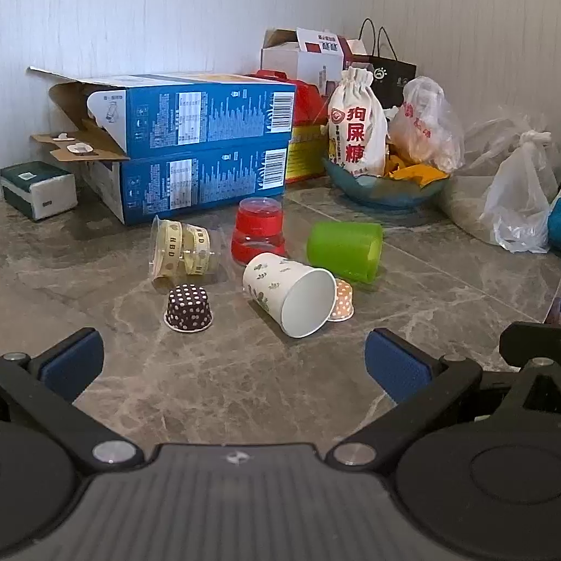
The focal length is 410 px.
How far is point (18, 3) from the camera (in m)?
0.561
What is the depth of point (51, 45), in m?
0.634
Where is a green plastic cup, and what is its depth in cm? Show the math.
Pixel: (346, 249)
Opposite edges: (305, 248), (381, 254)
Size in pixels = √((381 - 305)² + (254 - 248)²) = 76 px
Real size ≈ 9.3 cm
Distance = focal length · real size / size in pixels = 410 · 9.3 / 76 = 50.2 cm
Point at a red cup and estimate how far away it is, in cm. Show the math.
Pixel: (258, 230)
Opposite edges: (233, 232), (282, 229)
Size in pixels = √((282 - 233)² + (232 - 229)²) = 49 px
Real size ≈ 6.1 cm
Distance = focal length · real size / size in pixels = 410 · 6.1 / 49 = 51.0 cm
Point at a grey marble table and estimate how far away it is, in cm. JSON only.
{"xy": [234, 376], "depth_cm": 34.1}
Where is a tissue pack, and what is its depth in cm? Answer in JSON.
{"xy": [37, 190], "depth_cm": 58.8}
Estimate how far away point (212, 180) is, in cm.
64.9
